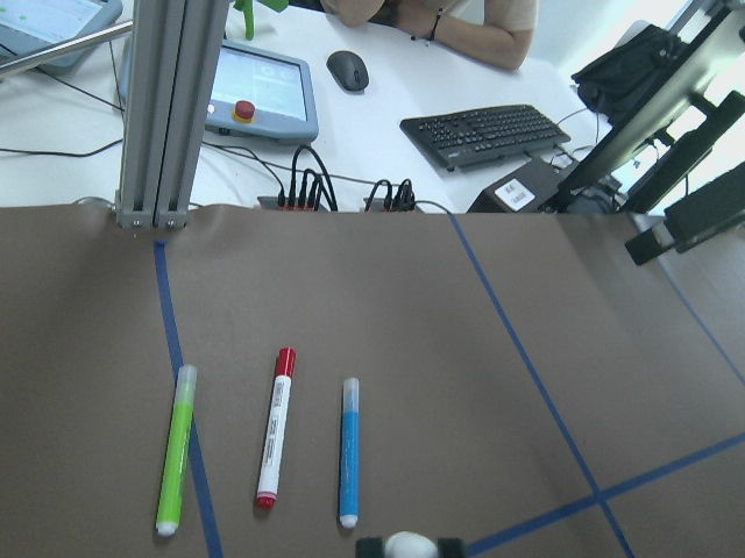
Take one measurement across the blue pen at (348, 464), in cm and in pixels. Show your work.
Real size ≈ 13.8 cm
Edges: (348, 528), (349, 378)
Size in pixels = sqrt((349 - 348)^2 + (528 - 378)^2) = 150 px
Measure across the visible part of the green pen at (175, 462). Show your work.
Real size ≈ 13.8 cm
Edges: (165, 536), (190, 365)
Size in pixels = sqrt((190 - 165)^2 + (536 - 365)^2) = 173 px
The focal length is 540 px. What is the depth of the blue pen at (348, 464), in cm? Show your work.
Distance = focal length * real size / size in pixels = 540 * 13.8 / 150 = 49.7 cm
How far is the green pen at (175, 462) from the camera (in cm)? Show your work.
Distance = focal length * real size / size in pixels = 540 * 13.8 / 173 = 43.1 cm
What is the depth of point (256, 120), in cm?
84.6
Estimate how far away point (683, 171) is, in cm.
94.8
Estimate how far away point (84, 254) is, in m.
0.508
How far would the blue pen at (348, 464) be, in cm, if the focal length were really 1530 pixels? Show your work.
Distance = focal length * real size / size in pixels = 1530 * 13.8 / 150 = 140.8 cm
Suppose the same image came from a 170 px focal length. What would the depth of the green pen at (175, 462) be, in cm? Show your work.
Distance = focal length * real size / size in pixels = 170 * 13.8 / 173 = 13.6 cm
